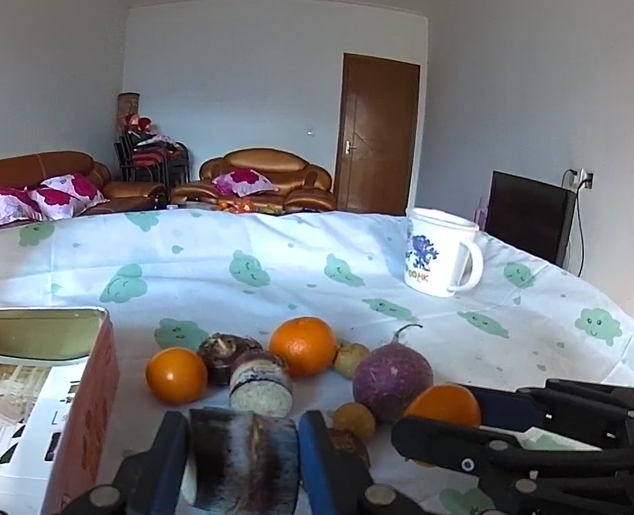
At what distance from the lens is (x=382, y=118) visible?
14.009 feet

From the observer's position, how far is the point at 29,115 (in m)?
2.54

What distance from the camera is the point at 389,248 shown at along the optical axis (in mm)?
561

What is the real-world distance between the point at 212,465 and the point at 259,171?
391.4 cm

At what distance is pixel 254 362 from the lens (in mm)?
216

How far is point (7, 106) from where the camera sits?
225.2cm

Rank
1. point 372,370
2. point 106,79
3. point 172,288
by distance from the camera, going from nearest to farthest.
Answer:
point 372,370 → point 172,288 → point 106,79

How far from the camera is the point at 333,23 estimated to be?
396.0cm

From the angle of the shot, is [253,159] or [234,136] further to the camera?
[234,136]

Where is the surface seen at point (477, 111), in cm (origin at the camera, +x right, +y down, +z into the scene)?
(138.2, -125.7, 293.9)

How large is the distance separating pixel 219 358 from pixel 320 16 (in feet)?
15.41

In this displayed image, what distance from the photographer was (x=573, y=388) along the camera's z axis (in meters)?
0.16

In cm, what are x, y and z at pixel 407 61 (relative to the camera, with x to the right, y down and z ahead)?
(114.2, -230.4, 408.6)

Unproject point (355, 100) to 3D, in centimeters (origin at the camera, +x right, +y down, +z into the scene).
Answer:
(49.9, -181.0, 421.6)

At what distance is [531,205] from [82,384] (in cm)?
188.9

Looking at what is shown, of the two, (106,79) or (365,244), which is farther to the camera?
(106,79)

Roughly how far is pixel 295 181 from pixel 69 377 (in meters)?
3.79

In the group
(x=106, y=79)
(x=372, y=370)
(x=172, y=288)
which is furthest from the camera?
(x=106, y=79)

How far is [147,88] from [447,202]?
356.8 cm

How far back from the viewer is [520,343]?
1.249 feet

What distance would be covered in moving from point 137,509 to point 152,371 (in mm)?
162

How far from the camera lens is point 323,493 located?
0.08m

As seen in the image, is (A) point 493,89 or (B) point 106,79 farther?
(B) point 106,79
